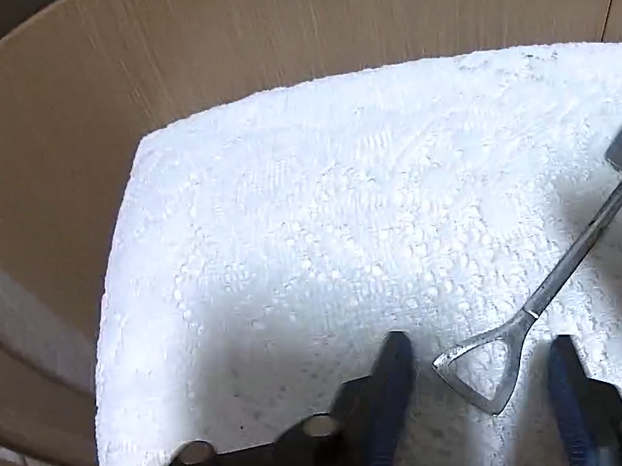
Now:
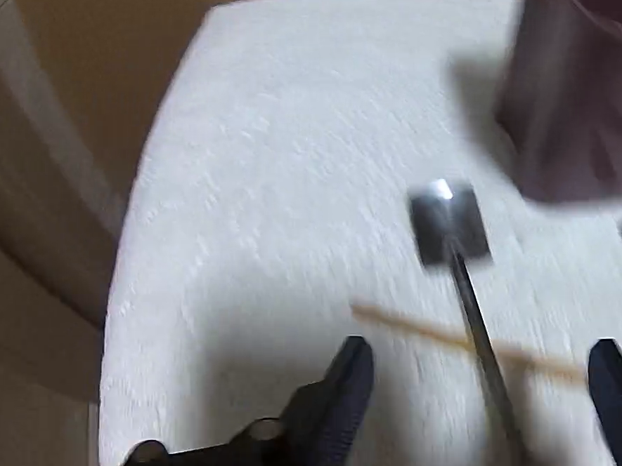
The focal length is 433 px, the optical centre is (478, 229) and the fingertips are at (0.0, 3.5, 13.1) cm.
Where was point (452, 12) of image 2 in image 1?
[523, 98]
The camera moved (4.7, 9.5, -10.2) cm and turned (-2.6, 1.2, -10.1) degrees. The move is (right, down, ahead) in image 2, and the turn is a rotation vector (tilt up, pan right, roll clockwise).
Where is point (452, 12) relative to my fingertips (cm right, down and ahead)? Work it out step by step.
Same point in image 1: (523, 98)
Lens distortion: large, but it mostly cancels out here
Corrected for the turn = (523, 98) rotated by (2.6, -1.2, 10.1) degrees = (539, 86)
Disparity in x = 539 - 452 = 87 px
Pixels from centre = 539 - 478 = 61 px
Depth = (focal length * move right - pixels from centre * move ahead) / disparity = (433 * 4.7 - 61 * (-10.2)) / 87 = (2035.1 - (-622.2)) / 87 = 2657.3 / 87 = 30.5 cm
Right of the camera ≈ -2.0 cm
Down from the camera ≈ -16.7 cm
From the fingertips = (right, down, depth) - fingertips = (-2.0, -16.7, 30.5) - (0.0, 3.5, 13.1) = (-2.0, -20.2, 17.4) cm
If I closed now, would that point be between the fingertips? no
